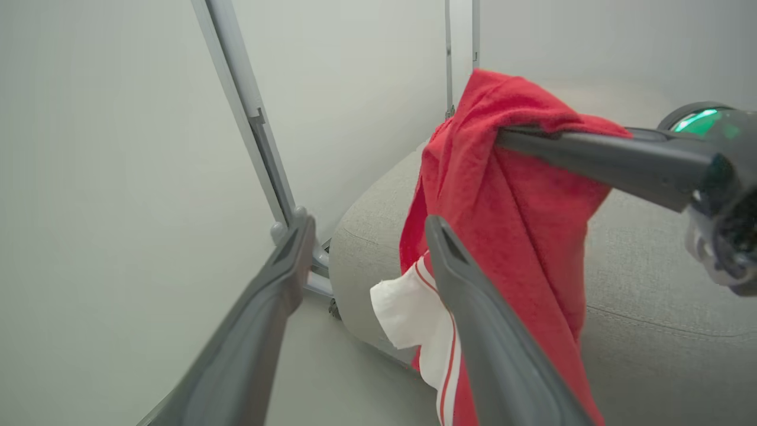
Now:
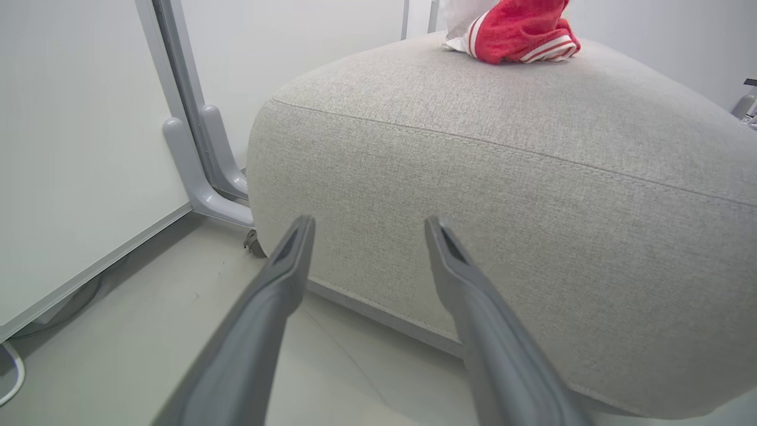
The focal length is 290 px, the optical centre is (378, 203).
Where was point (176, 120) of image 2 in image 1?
[278, 224]
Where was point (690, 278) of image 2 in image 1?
[632, 378]
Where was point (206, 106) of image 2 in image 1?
[296, 208]
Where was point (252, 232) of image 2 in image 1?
[333, 300]
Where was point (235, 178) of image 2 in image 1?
[320, 255]
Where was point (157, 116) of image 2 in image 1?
[265, 223]
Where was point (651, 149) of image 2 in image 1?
[598, 281]
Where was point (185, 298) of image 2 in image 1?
[290, 354]
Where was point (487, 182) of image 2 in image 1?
hidden
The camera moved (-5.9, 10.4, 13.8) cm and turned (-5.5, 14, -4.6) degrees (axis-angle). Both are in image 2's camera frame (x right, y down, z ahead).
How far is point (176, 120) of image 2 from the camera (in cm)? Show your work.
In image 1: (278, 224)
Lens distortion: small
Corrected for the turn = (278, 224) rotated by (5.5, -14, 4.6) degrees = (189, 185)
Shift in y = 185 - 120 = 65 px
Pixels from centre = 185 - 203 = -18 px
Depth = (focal length × move down - pixels from centre × move ahead) / shift = (290 × 10.4 - (-18) × 13.8) / 65 = (3016 - (-248.4)) / 65 = 3264.4 / 65 = 50.2 cm
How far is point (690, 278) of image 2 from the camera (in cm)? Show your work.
In image 1: (632, 378)
Lens distortion: too large to triangulate
Depth by eye ≈ 18.9 cm
